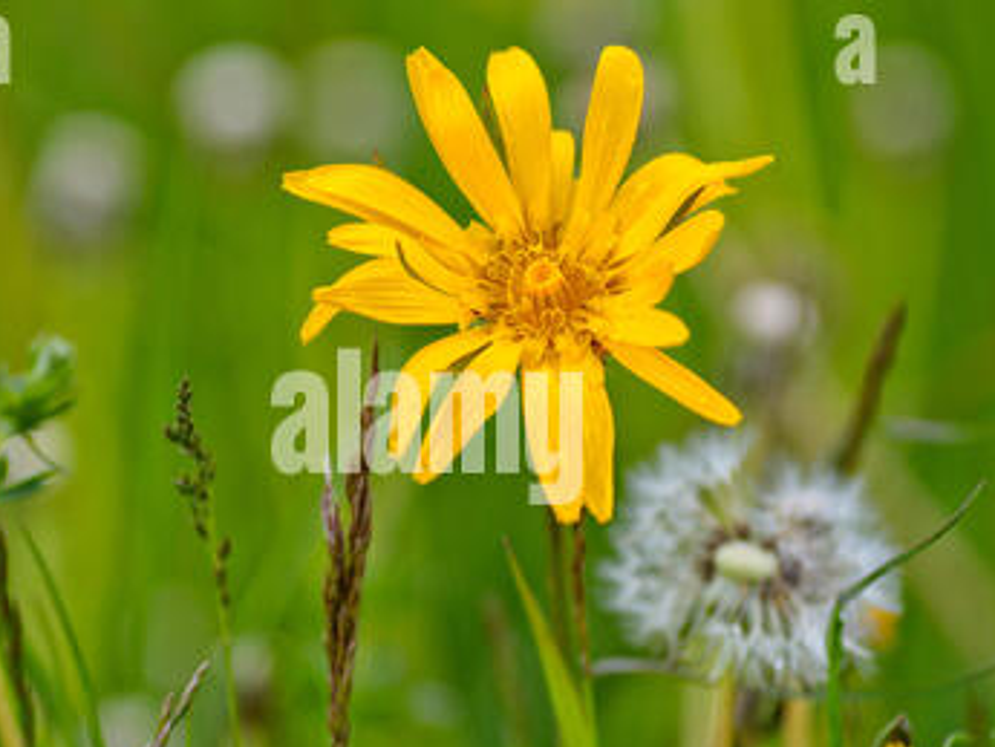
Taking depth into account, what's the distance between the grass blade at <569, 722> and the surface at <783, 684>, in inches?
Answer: Roughly 1.3 inches in a straight line.
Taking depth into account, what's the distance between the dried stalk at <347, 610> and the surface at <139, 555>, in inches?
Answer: Roughly 5.4 inches in a straight line.
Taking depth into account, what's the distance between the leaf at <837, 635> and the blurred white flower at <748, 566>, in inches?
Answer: Roughly 0.9 inches in a straight line.
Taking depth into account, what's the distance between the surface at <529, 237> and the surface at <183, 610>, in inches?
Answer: Roughly 5.5 inches in a straight line.
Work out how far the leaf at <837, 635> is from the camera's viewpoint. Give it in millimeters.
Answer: Looks like 249 millimeters.
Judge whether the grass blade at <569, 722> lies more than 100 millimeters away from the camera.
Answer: yes
